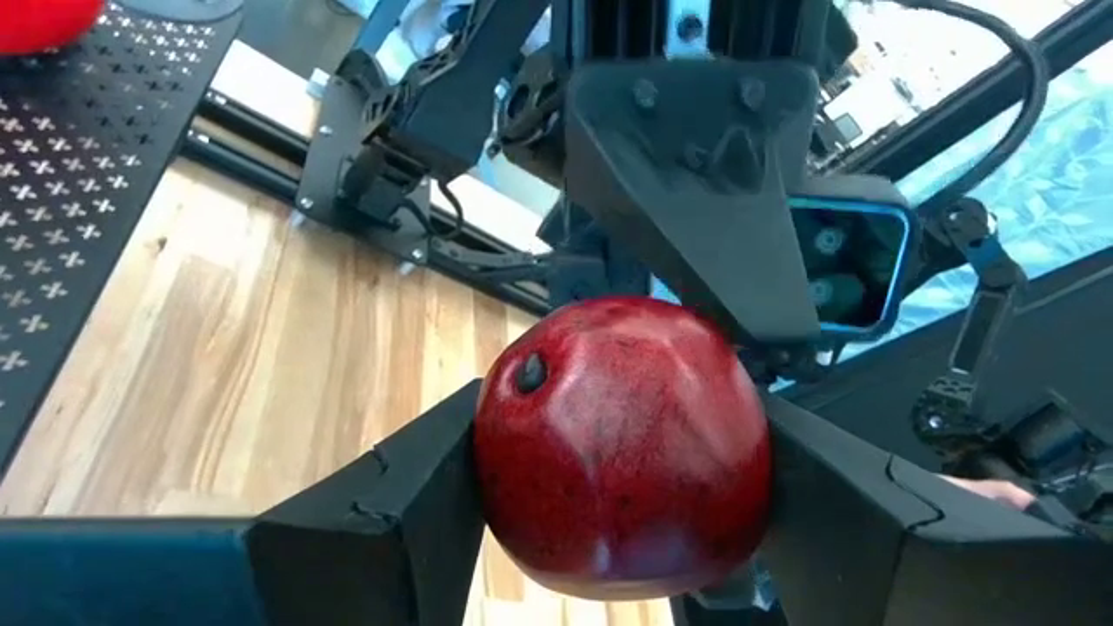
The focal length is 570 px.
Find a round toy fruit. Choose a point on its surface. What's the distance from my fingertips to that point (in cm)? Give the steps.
Where the fingertips would meet: pixel (612, 416), depth ≈ 11.0 cm
Round toy fruit: pixel (623, 442), depth ≈ 7.8 cm
Forward = object depth - fingertip depth = 7.8 - 11.0 = -3.2 cm
Right of the fingertips ≈ -0.1 cm
Down from the fingertips ≈ -0.2 cm
Distance = sqrt(forward^2 + right^2 + down^2) = sqrt((-3.2)^2 + (-0.1)^2 + (-0.2)^2) = 3.2 cm
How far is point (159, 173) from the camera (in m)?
0.266
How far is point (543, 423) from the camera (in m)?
0.079
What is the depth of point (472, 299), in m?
0.597
